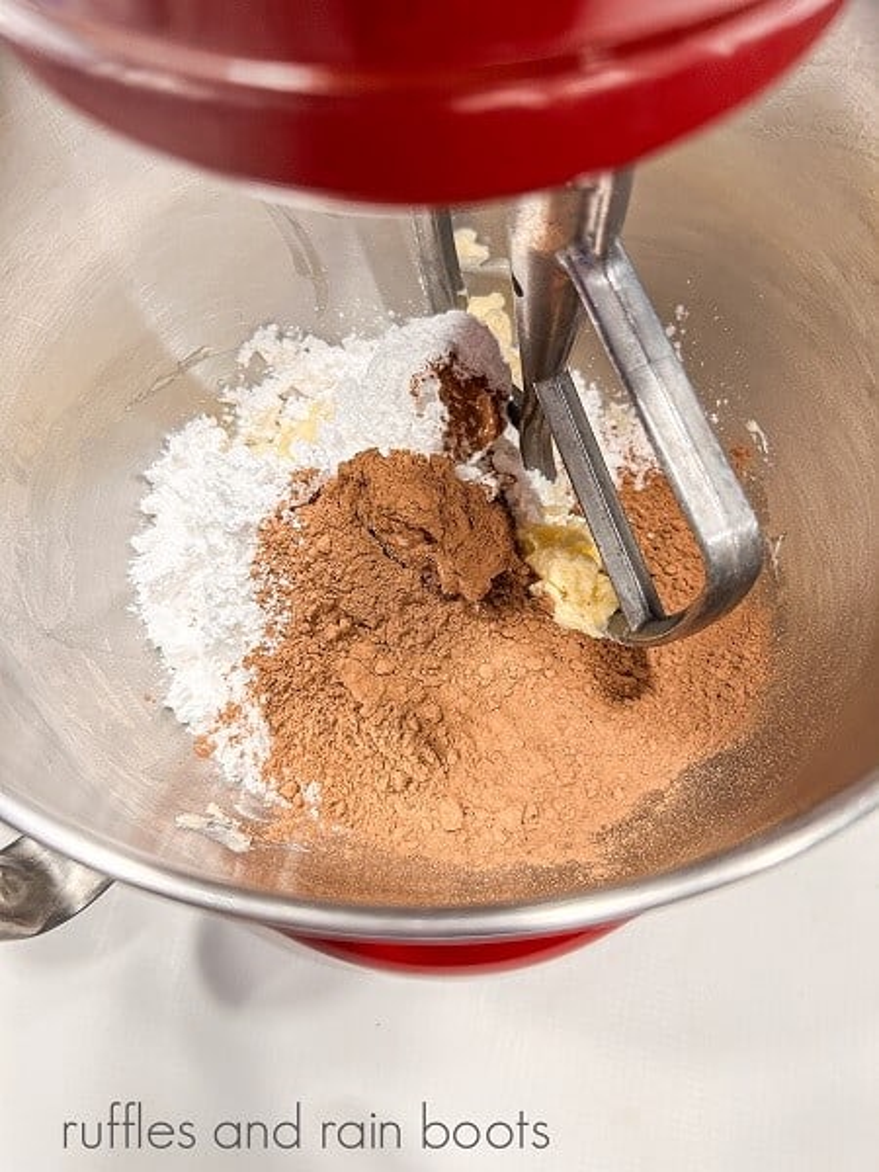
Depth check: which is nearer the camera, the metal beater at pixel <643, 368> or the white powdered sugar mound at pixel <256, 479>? Between the white powdered sugar mound at pixel <256, 479> and the metal beater at pixel <643, 368>, the nearer to the camera turns out to be the metal beater.
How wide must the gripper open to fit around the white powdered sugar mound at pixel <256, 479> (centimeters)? From the image, the width of the white powdered sugar mound at pixel <256, 479> is estimated at 14.7 centimetres.
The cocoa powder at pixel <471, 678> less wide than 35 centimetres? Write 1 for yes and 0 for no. 1
